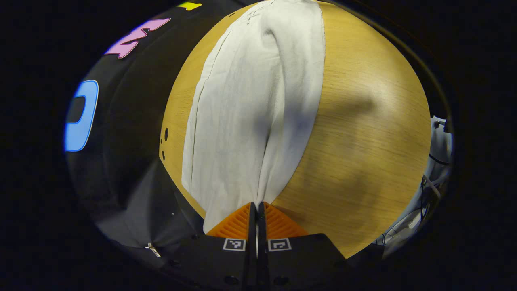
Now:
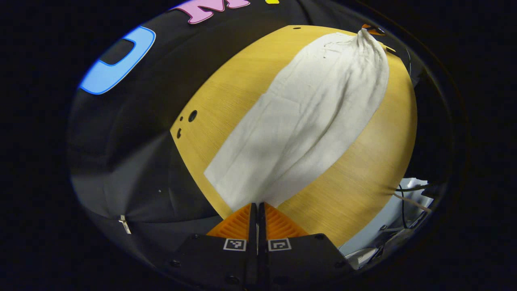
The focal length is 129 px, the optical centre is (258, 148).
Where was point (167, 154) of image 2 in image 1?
[165, 178]
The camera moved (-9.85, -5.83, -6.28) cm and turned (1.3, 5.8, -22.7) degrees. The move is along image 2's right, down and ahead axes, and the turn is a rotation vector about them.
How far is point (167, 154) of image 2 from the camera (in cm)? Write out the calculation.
Match in image 1: (165, 178)
Lens distortion: too large to triangulate
Depth by eye ≈ 52.2 cm
